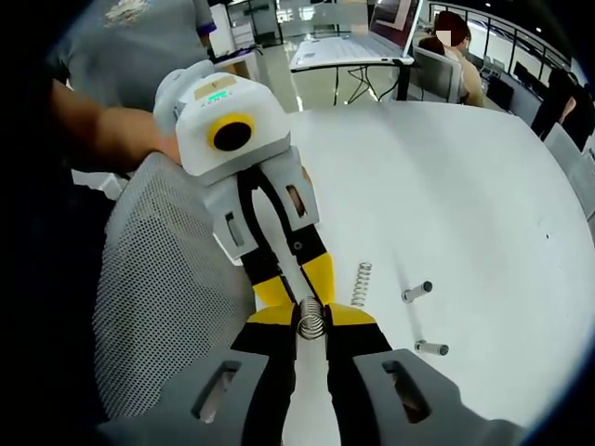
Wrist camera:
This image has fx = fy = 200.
Q1. Estimate depth: pixel <284, 58>.
A1. 2.026 meters

Q2. From the camera, how far is the loose spring at <362, 283>?
A2. 0.220 meters

Q3. Which object has the greater depth, pixel <423, 232> or pixel <298, 179>?
A3. pixel <423, 232>

Q4. Distance of pixel <332, 289> from the lens?
A4. 0.131 meters

Q5. How far is it from pixel <298, 179> over to the loose spring at <362, 283>?
A5. 0.151 meters

Q6. What is the distance between pixel <332, 289> and pixel <419, 157>, measured point to point?
A6. 0.318 meters

Q7. Which one is less deep in the scene, pixel <205, 76> or pixel <419, 157>?
A7. pixel <205, 76>

Q8. Find the distance between pixel <235, 218> and the camera.
A8. 0.133 meters

